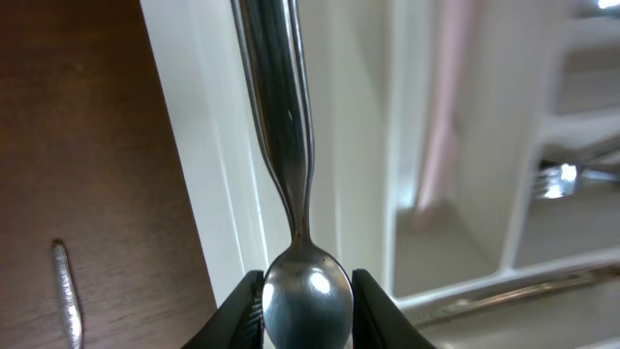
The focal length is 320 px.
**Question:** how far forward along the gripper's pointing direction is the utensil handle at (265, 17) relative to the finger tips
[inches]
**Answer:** 0.5

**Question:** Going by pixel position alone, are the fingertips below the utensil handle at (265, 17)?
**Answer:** yes

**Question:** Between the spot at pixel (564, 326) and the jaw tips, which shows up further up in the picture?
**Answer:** the jaw tips

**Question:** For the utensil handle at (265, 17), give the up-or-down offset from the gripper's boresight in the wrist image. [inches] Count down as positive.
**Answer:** -2.9

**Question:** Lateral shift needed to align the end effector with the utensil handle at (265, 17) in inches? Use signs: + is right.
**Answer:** -0.4

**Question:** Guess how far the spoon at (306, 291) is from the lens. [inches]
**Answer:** 3.4

